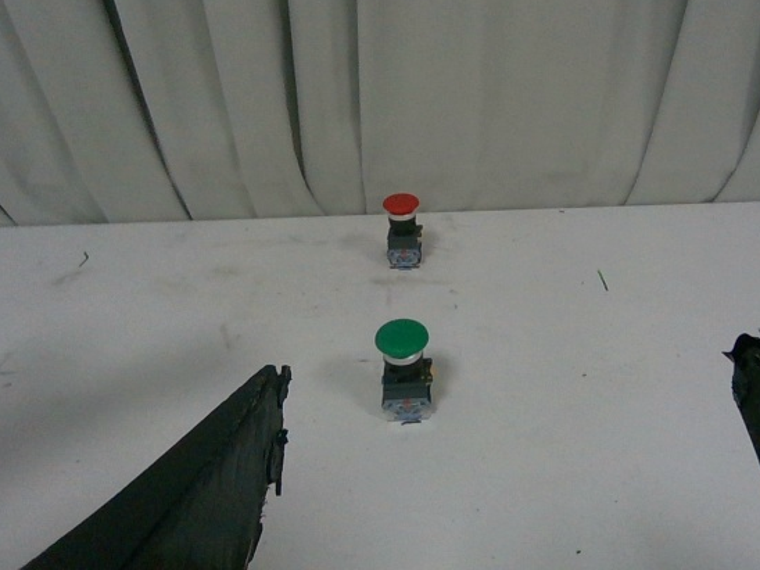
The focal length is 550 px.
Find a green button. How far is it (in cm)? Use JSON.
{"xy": [404, 337], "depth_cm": 39.3}
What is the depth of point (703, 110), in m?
0.624
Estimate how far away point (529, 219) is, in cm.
69.5
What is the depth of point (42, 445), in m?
0.418
